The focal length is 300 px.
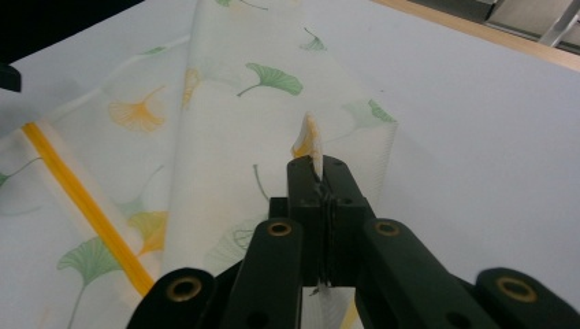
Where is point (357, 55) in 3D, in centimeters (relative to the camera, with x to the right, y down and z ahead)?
(7.0, -11.2, 30.5)

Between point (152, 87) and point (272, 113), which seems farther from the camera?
point (152, 87)

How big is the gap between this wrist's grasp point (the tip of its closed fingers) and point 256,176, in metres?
0.120

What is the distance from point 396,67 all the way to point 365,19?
90mm

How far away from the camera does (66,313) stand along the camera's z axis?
18.1cm

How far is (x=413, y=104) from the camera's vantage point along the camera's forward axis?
0.853 ft

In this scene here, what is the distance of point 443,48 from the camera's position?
0.302 metres

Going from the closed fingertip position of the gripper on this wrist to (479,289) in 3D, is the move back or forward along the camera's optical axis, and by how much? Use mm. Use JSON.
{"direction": "back", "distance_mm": 55}

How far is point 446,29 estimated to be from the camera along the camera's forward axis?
32.2 cm

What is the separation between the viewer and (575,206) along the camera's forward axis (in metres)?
0.196

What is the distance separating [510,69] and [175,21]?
37.2cm

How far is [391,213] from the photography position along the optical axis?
0.662ft

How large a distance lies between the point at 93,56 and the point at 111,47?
23 millimetres

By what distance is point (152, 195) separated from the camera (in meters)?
0.225

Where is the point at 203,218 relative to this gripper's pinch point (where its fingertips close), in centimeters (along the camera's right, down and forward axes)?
(-7.0, 3.2, 9.8)

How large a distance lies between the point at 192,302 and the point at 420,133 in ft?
0.751

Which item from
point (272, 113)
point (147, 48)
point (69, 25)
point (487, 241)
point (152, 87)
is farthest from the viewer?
point (69, 25)

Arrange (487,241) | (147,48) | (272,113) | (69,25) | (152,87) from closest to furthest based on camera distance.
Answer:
(487,241) → (272,113) → (152,87) → (147,48) → (69,25)

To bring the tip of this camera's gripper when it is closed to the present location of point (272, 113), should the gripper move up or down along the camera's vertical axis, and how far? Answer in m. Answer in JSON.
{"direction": "up", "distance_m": 0.052}

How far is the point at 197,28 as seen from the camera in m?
0.352

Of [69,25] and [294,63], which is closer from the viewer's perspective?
[294,63]

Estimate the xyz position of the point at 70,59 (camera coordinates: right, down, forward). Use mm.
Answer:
(-249, -118, 335)

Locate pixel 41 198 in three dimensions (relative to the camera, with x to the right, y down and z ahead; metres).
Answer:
(-0.195, 0.027, 0.232)

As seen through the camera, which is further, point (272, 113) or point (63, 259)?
point (272, 113)

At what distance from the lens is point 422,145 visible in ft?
0.763

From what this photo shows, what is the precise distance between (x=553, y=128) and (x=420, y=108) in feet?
0.332

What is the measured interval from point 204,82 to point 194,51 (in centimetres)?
5.7
